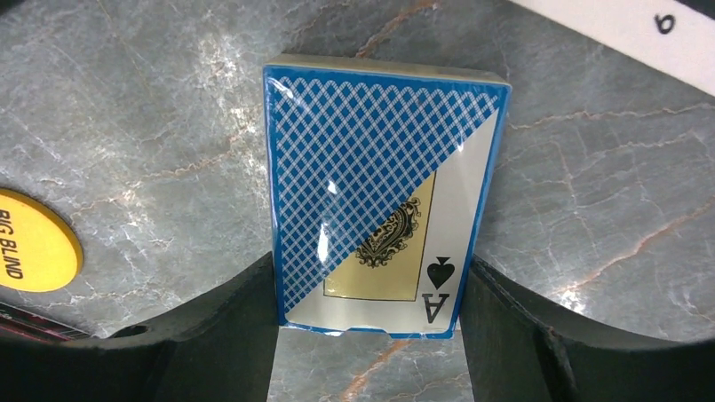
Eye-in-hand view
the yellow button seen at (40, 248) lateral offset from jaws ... 128 mm left
